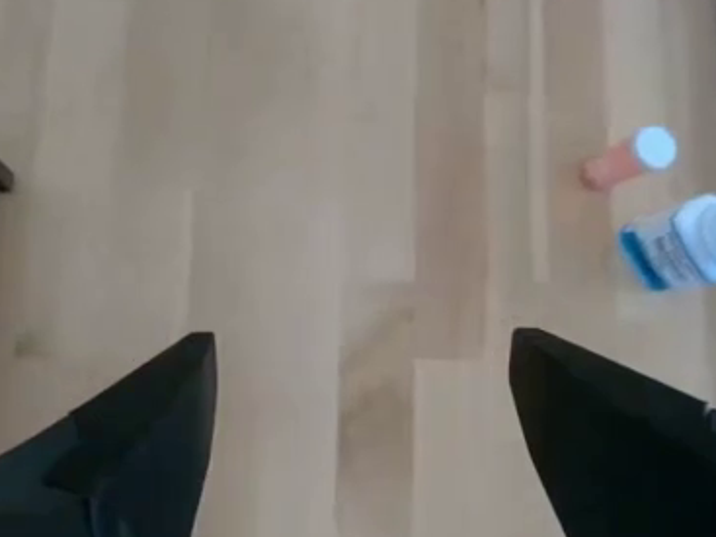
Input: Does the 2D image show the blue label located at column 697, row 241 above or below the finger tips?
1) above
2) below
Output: 1
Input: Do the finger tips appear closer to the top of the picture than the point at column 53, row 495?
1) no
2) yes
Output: 2
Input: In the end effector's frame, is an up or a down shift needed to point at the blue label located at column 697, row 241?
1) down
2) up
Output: 1
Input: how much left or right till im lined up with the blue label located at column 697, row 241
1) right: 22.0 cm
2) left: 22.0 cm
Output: 1
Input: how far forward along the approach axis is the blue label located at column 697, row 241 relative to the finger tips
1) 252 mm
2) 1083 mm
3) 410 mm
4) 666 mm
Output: 1
